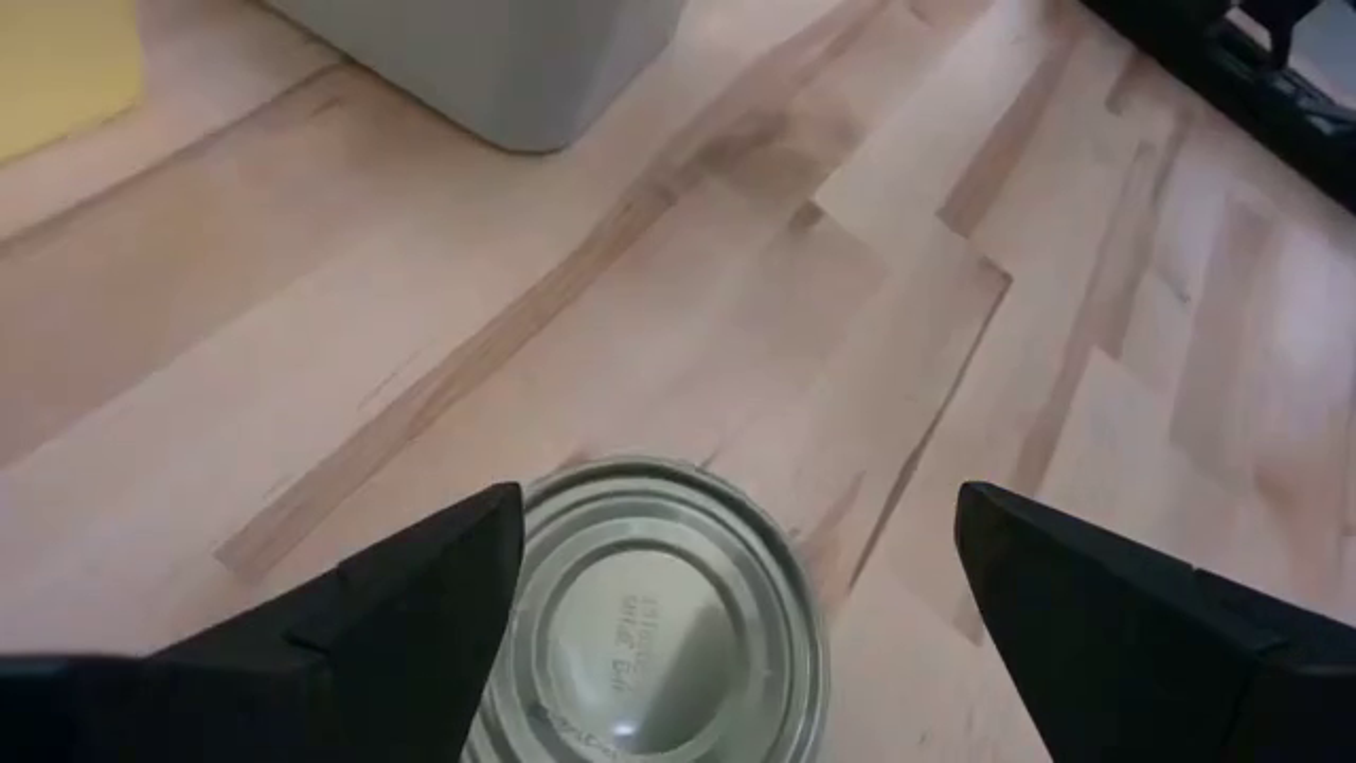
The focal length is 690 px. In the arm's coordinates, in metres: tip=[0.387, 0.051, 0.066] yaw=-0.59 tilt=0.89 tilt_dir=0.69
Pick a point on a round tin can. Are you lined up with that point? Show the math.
Round tin can: pixel (662, 666)
Spot straight below the gripper: (618, 603)
Error right in the image ~ 0.013 m
Error up in the image ~ -0.016 m
Image right, in the arm's axes = (cos(yaw), sin(yaw)) = (cos(-0.59), sin(-0.59)) = (0.831, -0.556)
Image up, in the arm's axes = (-sin(yaw), cos(yaw)) = (0.556, 0.831)
Move = error right * image right + error up * image up = 0.013 * (0.831, -0.556) + (-0.016) * (0.556, 0.831) = (0.002, -0.021) m
Target = tip + move = (0.387, 0.051) + (0.002, -0.021) = (0.389, 0.030) m
Length of the move = sqrt(0.002**2 + (-0.021)**2) = 0.021 m
Lined up (within 0.02 m)? 0.021 >= 0.02, so no
